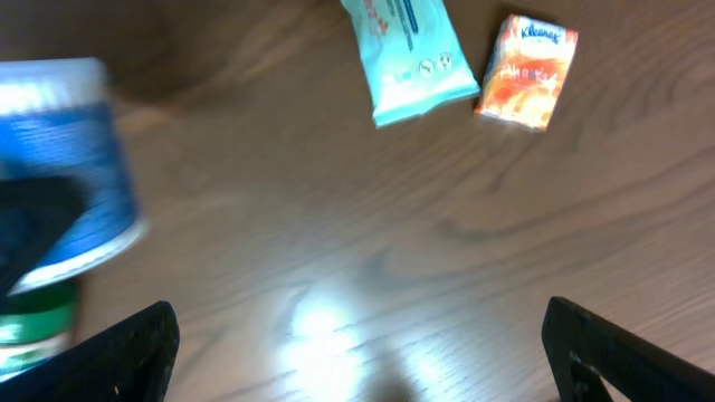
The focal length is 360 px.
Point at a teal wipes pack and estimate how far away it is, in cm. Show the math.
Position in the image: (418, 73)
Edges: (362, 63), (456, 37)
Size in pixels = sqrt((456 - 362)^2 + (63 - 37)^2) = 98 px
True size: about 7.3 cm
Distance = focal length * true size / size in pixels = 360 * 7.3 / 98 = 26.8 cm
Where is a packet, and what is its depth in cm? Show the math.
Position in the image: (534, 49)
Edges: (511, 121), (543, 22)
Size in pixels = sqrt((543 - 511)^2 + (121 - 22)^2) = 104 px
True size: about 7.4 cm
Distance = focal length * true size / size in pixels = 360 * 7.4 / 104 = 25.6 cm
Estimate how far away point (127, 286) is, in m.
0.319
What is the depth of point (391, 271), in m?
0.316
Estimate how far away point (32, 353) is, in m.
0.281
